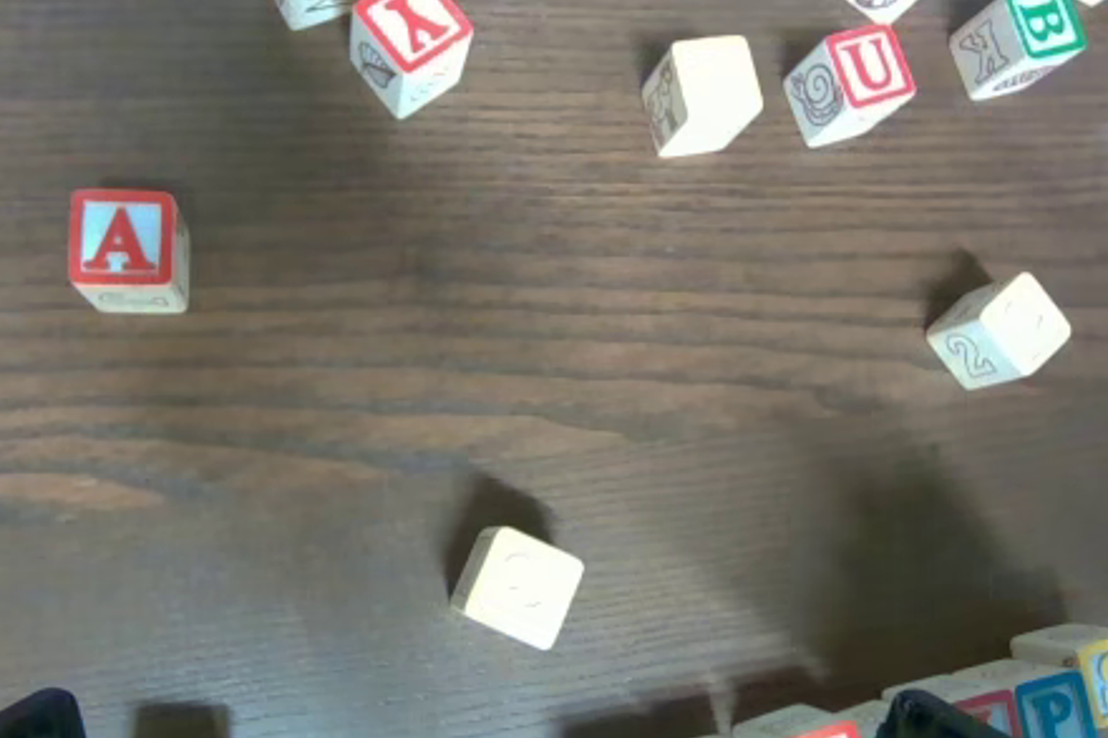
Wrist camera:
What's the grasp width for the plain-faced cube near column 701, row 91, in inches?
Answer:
I'd put it at 1.5 inches.
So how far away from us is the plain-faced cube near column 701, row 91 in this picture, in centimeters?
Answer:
I'd estimate 28.9 centimeters.
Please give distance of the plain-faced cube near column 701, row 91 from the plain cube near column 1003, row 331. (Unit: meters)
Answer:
Straight line: 0.142 meters.
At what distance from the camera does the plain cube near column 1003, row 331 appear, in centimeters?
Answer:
Maybe 29.8 centimeters.
